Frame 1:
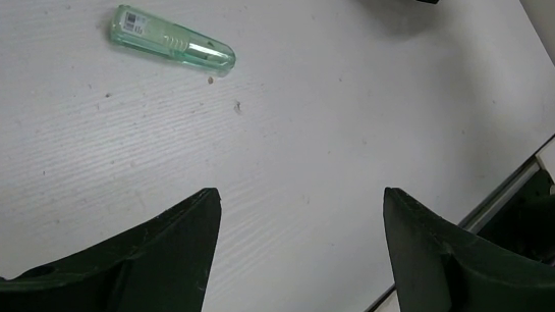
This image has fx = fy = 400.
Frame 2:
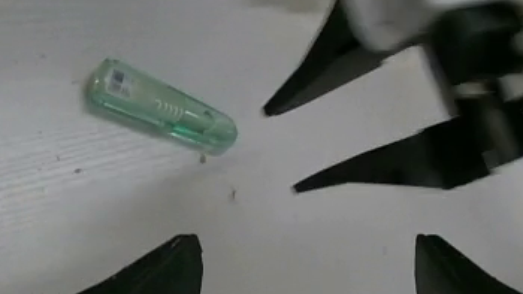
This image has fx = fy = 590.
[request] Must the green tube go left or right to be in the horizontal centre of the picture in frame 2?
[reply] right
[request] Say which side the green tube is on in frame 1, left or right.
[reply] left
